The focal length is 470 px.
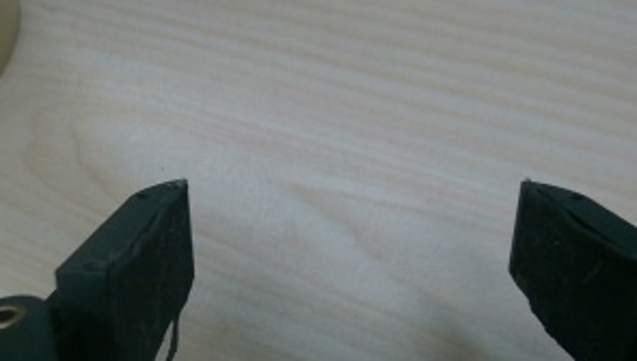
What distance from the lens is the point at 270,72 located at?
155 millimetres

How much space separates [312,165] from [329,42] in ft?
0.17

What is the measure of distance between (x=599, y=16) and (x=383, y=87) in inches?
3.73

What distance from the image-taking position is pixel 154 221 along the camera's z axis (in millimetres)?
76

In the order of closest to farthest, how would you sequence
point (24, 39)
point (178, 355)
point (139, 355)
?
point (139, 355) < point (178, 355) < point (24, 39)

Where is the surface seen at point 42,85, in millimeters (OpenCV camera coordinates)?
(-88, -30, 146)

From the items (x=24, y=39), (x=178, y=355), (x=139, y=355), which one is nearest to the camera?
(x=139, y=355)

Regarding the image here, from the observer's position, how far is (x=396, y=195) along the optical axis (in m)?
0.13

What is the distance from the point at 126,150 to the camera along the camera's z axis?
13.6 cm

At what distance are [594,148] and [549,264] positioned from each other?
0.08 metres

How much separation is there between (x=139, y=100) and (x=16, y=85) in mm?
40

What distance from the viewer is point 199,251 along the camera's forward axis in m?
0.12

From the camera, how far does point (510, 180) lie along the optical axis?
0.457ft

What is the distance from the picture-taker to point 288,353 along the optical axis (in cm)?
11.1

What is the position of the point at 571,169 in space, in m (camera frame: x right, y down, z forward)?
(0.076, -0.003, 0.143)

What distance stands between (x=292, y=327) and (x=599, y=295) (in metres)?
0.07

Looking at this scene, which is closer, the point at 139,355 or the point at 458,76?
the point at 139,355

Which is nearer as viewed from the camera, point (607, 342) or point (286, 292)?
point (607, 342)

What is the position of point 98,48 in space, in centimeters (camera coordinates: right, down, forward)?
(-7.4, -4.4, 15.5)

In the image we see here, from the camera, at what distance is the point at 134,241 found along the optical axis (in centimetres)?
7.0

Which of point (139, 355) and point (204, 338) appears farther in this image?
point (204, 338)

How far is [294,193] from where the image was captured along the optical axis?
13.2 centimetres
